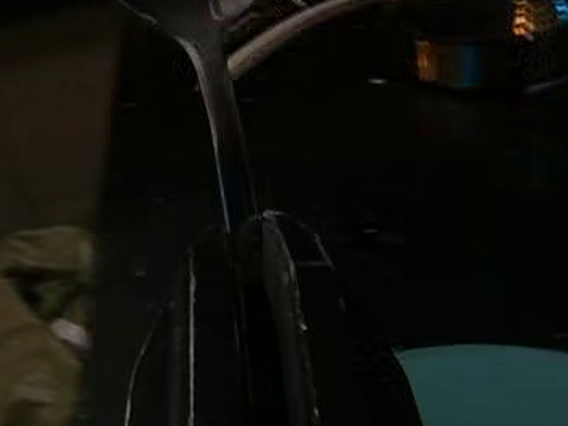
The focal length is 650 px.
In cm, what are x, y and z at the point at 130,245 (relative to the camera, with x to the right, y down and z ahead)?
(-8.6, 1.8, 35.9)

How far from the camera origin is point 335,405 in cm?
7.0

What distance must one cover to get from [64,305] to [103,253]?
2.272 ft

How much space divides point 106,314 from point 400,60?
28.3 cm

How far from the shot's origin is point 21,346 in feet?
2.80

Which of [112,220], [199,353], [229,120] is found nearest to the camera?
[199,353]

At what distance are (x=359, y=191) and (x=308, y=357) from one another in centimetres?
29.2

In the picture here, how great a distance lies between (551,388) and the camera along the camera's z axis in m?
0.21

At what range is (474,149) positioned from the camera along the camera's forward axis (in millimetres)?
376

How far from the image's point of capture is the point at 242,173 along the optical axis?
118 mm

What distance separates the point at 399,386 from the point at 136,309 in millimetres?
255

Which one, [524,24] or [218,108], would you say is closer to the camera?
[218,108]

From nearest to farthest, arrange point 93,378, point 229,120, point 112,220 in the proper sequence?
1. point 229,120
2. point 93,378
3. point 112,220

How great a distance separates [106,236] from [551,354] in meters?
0.24

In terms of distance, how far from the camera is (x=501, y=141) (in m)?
0.38

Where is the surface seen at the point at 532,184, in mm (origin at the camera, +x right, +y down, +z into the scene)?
(124, -15, 345)

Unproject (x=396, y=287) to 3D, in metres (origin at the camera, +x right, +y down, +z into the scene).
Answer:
(0.049, 0.032, 0.301)

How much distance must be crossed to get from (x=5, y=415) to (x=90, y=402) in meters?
0.64

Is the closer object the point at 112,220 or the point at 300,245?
the point at 300,245

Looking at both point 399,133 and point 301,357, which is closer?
point 301,357

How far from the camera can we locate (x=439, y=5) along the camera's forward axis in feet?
1.51

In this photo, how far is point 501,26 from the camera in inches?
16.46

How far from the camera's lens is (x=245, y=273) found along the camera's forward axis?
10.0 centimetres
